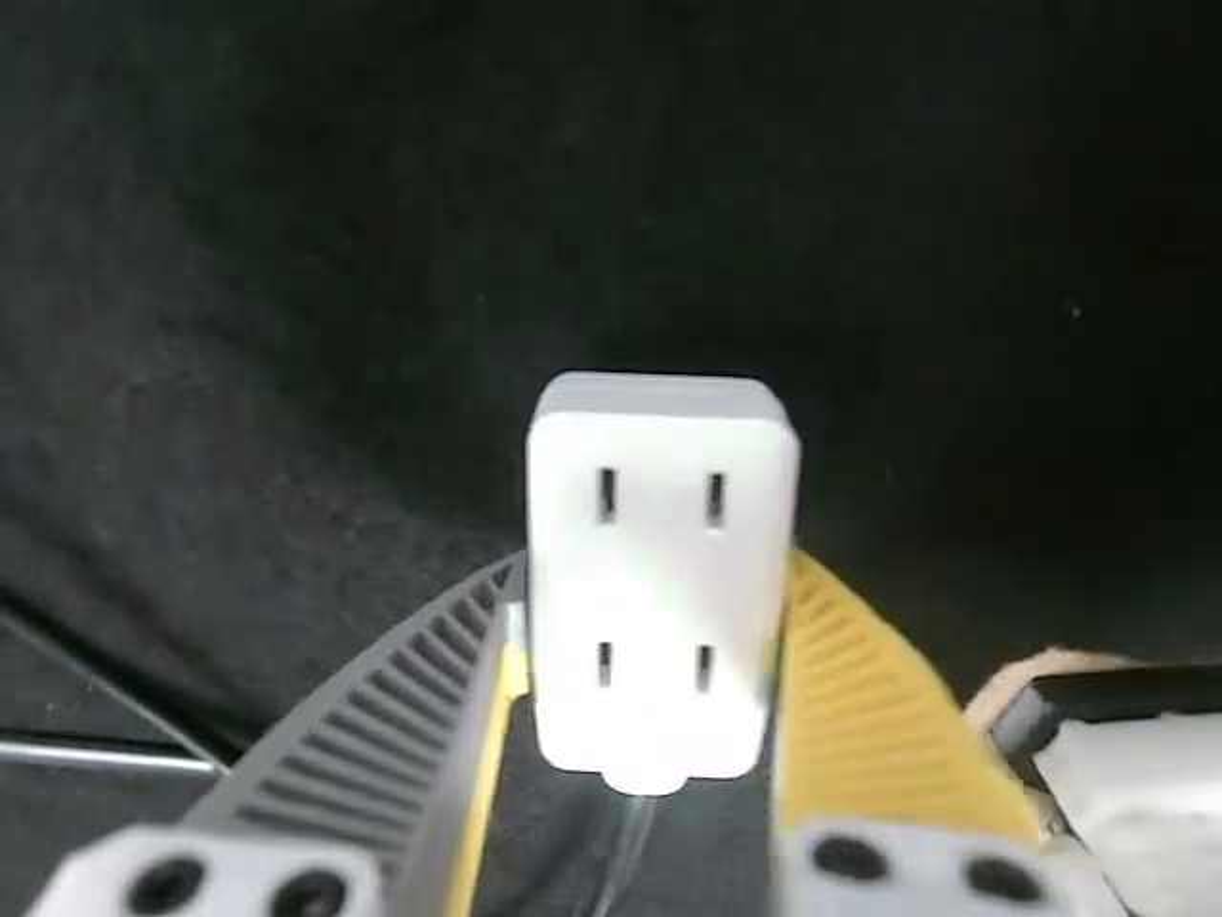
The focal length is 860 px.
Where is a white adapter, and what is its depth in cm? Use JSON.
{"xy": [659, 476], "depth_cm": 10.2}
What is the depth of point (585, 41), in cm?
10.6
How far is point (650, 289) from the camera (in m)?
0.12
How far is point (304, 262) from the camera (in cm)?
11.9
